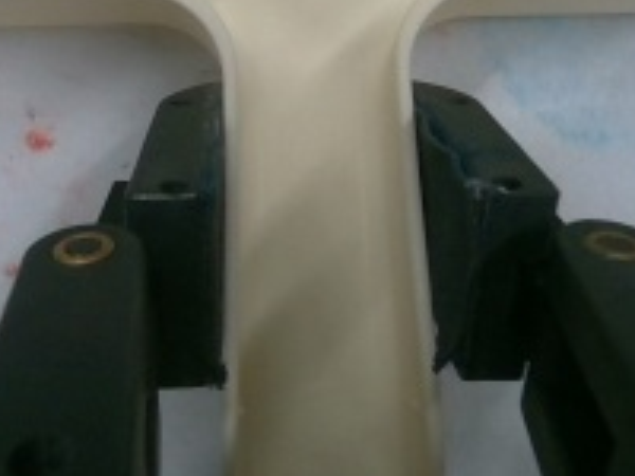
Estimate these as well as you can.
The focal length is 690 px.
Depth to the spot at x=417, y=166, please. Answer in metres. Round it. 0.09
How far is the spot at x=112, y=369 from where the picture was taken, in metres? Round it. 0.06
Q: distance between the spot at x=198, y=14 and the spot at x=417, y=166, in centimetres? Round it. 4
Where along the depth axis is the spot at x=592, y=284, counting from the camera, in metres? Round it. 0.07
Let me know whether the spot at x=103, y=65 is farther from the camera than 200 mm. no
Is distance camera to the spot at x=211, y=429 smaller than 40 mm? no
